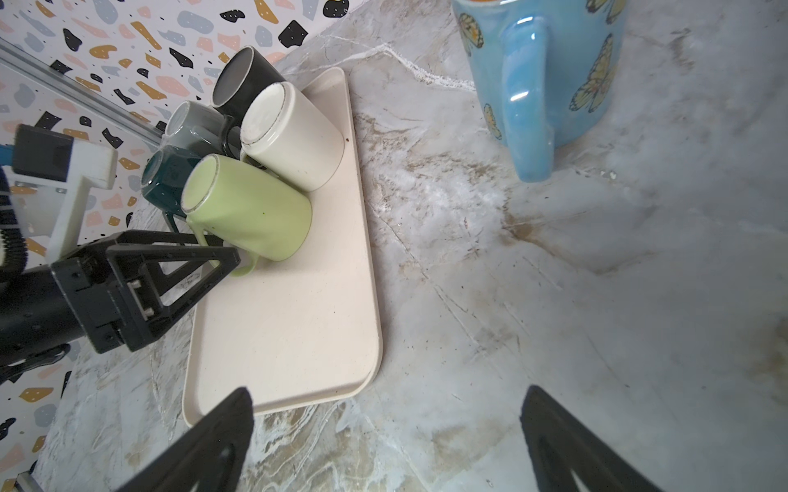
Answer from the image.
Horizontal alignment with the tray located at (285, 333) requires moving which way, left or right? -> Relative to the end effector, the tray located at (285, 333) falls on the left.
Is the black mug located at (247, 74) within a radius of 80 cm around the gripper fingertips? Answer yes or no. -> Yes
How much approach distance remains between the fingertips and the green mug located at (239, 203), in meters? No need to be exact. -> Along where the gripper points, the separation between its tips and the green mug located at (239, 203) is 0.19 m.
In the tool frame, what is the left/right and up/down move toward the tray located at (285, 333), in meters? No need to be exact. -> To center the tray located at (285, 333) on the tool axis, the gripper moves 0.11 m to the left and 0.12 m down.
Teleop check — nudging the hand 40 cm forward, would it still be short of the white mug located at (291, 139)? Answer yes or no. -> No
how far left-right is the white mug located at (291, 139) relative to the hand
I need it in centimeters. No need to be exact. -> Centering the tool tip on the white mug located at (291, 139) calls for a sideways translation of 10 cm to the left.
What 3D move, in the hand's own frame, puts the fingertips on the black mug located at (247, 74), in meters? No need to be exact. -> The fingertips will meet the black mug located at (247, 74) after a gripper-frame move of 0.15 m to the left, 0.11 m up and 0.28 m forward.
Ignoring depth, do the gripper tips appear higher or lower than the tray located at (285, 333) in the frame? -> The gripper tips are lower in the frame.
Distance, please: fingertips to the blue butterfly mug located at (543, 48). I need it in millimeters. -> Distance from the claw tips to the blue butterfly mug located at (543, 48) is estimated at 152 mm.
